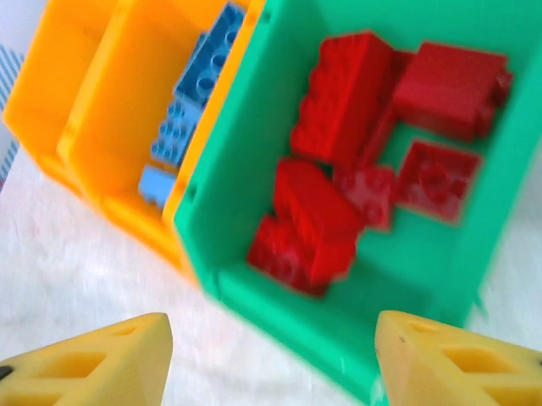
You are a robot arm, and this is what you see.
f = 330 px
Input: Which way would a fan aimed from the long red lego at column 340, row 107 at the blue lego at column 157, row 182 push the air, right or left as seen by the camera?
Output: Left
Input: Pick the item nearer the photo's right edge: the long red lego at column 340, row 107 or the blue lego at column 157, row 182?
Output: The long red lego
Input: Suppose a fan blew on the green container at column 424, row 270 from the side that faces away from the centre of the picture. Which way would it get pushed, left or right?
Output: Left
